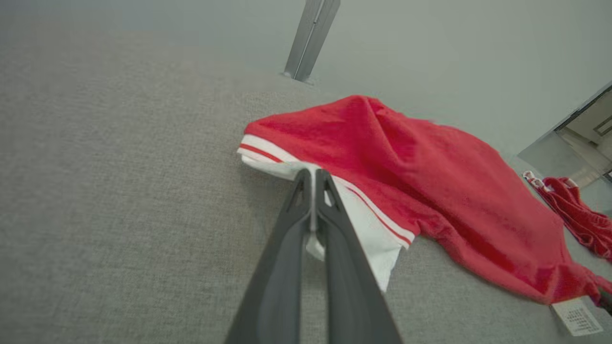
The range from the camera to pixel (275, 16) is 0.546m.
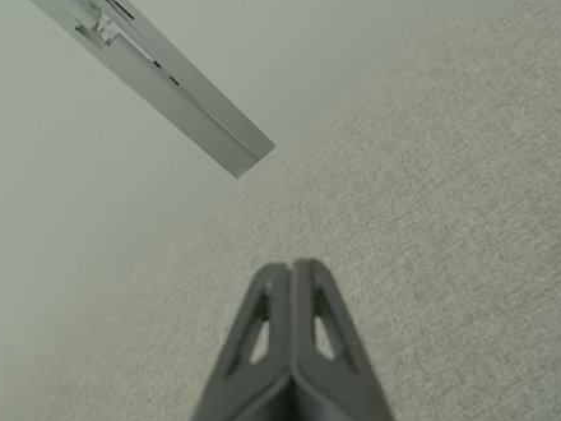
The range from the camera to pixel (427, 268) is 0.251m.
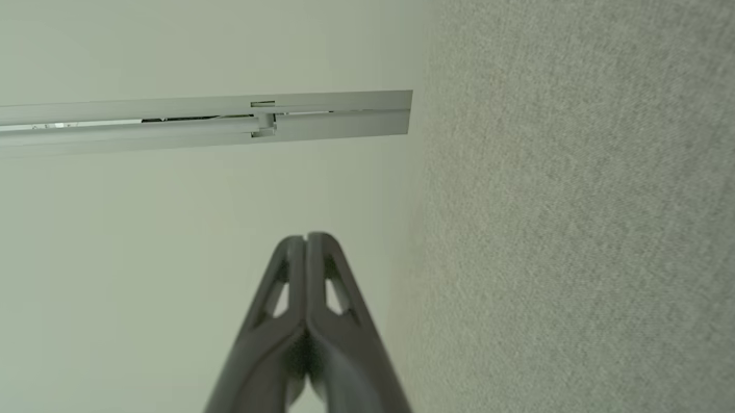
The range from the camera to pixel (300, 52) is 0.696m.
